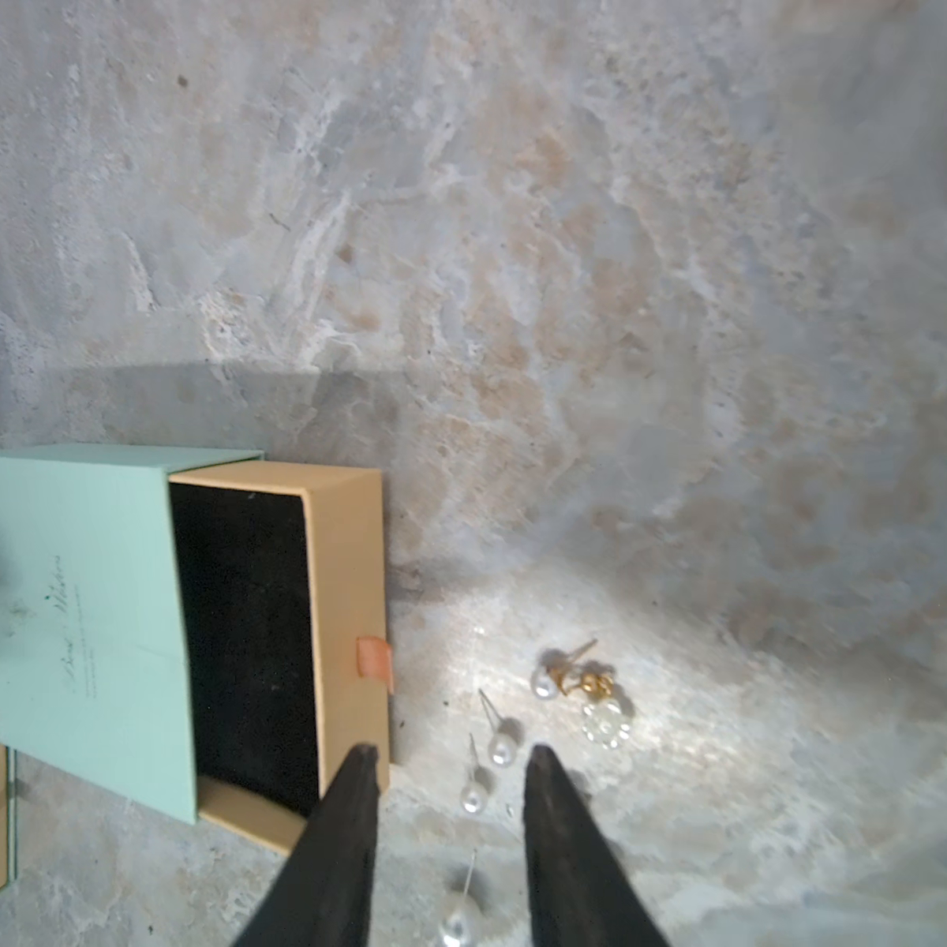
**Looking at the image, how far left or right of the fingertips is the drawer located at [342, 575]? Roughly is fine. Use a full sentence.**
The lateral offset of the drawer located at [342, 575] from the gripper fingertips is 3 centimeters left.

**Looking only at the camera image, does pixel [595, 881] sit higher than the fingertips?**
No.

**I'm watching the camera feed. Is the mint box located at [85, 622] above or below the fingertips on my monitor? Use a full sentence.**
In the 2D image, the mint box located at [85, 622] is above the fingertips.

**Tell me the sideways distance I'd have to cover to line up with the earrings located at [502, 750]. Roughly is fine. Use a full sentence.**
The left/right gap between the gripper fingers and the earrings located at [502, 750] measures 1 centimeter right.

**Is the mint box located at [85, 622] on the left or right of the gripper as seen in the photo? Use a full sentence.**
To bring the tool in line with the mint box located at [85, 622], nudge it left.

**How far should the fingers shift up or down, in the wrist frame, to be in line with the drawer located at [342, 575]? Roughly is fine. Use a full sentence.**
In the end effector frame, the vertical misalignment between the approach axis and the drawer located at [342, 575] is 1 centimeter up.

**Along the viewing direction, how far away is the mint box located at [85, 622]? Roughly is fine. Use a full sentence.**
The camera is separated from the mint box located at [85, 622] by 15 centimeters.

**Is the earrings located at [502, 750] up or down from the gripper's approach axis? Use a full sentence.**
For pointing at the earrings located at [502, 750], the required vertical shift in the gripper's own frame is down.

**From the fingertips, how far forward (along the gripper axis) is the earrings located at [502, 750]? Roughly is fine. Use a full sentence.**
Ignoring sideways offset, the earrings located at [502, 750] are ahead of the fingertips along the approach axis by 3 centimeters.

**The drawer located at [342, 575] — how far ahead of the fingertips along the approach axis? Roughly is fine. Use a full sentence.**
The along-axis distance from the fingertips to the drawer located at [342, 575] works out to 4 centimeters.

